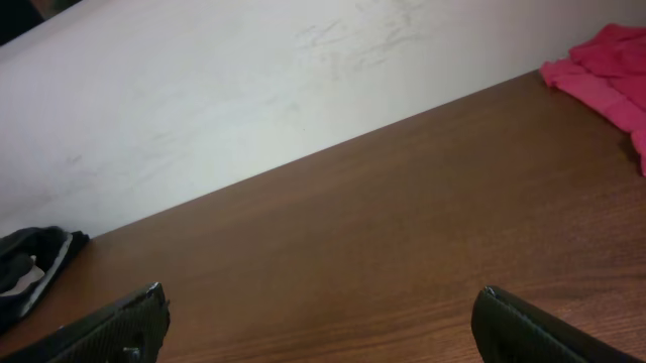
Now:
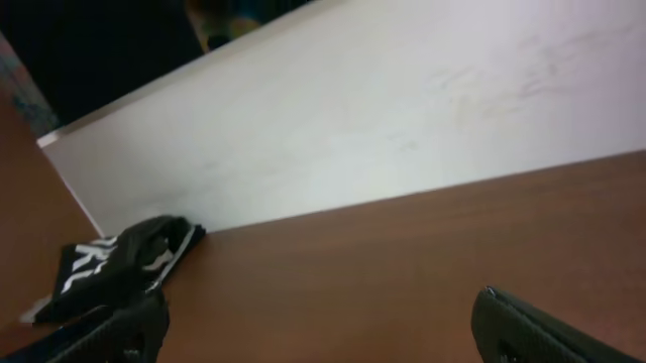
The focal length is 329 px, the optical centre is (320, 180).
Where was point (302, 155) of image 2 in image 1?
[182, 133]
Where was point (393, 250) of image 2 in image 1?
[287, 213]
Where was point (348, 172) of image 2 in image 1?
[236, 145]
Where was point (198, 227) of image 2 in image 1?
[77, 234]
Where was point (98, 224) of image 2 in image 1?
out of view
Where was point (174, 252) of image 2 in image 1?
[46, 269]
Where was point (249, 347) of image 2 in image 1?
hidden
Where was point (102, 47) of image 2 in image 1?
out of view
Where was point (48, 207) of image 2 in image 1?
out of view
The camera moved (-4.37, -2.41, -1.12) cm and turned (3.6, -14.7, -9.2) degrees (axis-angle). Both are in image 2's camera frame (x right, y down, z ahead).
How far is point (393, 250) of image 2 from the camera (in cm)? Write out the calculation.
In image 1: (287, 213)
Lens distortion: small
With the camera's turn undone = (287, 213) rotated by (-3.6, 14.7, 9.2) degrees = (365, 235)
Shift in x = 365 - 393 = -28 px
Pixels from centre = 365 - 320 = 45 px
Depth = (focal length · move right - pixels from centre · move ahead) / shift = (329 · (-4.37) - 45 · (-1.12)) / (-28) = (-1437.73 - (-50.4)) / (-28) = -1387.33 / (-28) = 49.5 cm
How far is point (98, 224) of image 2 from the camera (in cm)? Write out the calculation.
In image 1: out of view, so can't triangulate
Depth ≈ 100.3 cm
